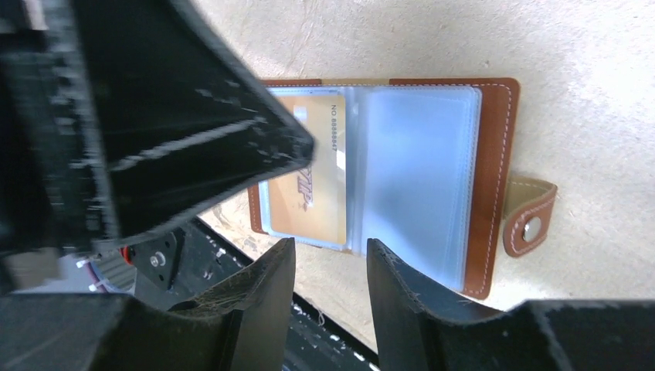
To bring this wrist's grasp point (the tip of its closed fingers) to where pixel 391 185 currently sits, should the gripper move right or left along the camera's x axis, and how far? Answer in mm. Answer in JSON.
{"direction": "right", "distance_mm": 32}

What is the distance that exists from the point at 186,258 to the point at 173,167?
0.719 feet

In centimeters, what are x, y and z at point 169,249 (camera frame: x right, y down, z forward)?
(-14.2, 5.1, 28.8)

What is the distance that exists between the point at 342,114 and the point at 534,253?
0.386 feet

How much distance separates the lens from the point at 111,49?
0.247 feet

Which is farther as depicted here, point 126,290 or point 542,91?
point 126,290

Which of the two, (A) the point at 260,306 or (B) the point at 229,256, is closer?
(A) the point at 260,306

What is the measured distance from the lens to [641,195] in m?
0.136

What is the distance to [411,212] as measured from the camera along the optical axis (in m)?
0.167

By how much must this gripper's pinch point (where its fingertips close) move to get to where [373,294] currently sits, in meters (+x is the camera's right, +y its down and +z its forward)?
(0.016, 0.012, -0.026)

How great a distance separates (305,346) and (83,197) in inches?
8.37

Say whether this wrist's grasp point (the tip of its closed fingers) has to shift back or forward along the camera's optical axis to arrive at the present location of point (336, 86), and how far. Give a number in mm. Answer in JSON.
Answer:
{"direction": "forward", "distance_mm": 30}

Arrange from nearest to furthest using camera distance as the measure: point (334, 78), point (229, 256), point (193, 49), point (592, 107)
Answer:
point (193, 49) < point (592, 107) < point (334, 78) < point (229, 256)

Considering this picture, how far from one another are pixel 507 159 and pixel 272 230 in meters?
0.147

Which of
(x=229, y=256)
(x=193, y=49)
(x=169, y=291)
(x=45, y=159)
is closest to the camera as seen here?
(x=45, y=159)

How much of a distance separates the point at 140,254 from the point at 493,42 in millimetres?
324

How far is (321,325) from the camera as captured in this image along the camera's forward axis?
239 millimetres

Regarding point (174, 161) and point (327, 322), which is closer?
point (174, 161)

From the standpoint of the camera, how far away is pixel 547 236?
0.153 m

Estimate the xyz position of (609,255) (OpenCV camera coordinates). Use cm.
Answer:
(12.2, 2.9, 14.7)

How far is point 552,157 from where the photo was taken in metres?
0.147

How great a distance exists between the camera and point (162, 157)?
9.3cm

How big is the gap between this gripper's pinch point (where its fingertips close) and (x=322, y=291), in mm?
95

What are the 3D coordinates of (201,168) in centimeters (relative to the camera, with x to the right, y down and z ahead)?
(-4.2, -0.7, 10.7)

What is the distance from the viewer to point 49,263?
6.7 centimetres

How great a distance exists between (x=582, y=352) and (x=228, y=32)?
0.233 m

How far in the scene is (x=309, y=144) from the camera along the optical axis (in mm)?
134
